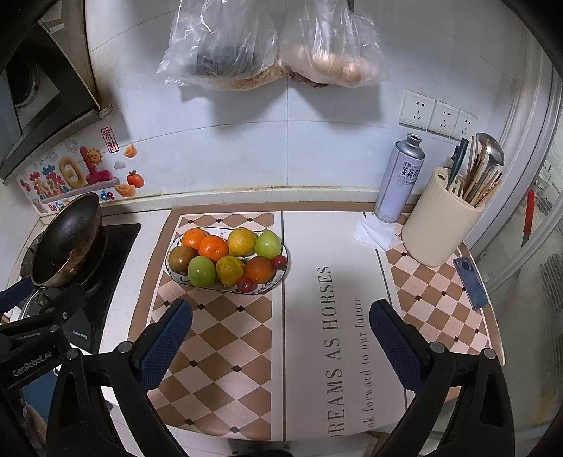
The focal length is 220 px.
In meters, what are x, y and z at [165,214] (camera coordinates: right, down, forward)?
(-0.344, -0.071, 0.587)

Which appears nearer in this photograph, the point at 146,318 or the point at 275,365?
the point at 275,365

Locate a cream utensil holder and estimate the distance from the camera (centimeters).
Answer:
(440, 225), 37.3 centimeters

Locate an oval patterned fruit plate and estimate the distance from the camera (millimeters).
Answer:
(282,272), 432 millimeters

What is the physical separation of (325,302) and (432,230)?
0.288m

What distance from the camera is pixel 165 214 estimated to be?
0.587 meters

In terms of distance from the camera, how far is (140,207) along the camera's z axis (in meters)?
0.592

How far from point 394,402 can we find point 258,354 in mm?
278

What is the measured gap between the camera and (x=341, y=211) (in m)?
0.578

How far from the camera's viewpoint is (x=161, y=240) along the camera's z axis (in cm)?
52.3

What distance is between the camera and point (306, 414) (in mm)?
277

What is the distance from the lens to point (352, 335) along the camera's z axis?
0.369 metres

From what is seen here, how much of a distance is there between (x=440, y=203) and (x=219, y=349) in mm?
522

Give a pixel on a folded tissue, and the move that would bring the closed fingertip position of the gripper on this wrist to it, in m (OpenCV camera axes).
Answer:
[375,229], offset (0.244, -0.061, 0.393)

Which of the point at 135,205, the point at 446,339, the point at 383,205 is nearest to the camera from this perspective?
the point at 446,339

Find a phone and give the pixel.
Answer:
(470,278)

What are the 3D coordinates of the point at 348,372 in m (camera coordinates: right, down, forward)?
(0.123, 0.241, 0.323)

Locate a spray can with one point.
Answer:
[399, 179]

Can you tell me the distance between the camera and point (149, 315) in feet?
1.284

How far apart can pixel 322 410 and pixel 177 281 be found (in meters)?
0.377

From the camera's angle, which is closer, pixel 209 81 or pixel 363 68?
pixel 363 68

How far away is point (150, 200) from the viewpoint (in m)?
0.576
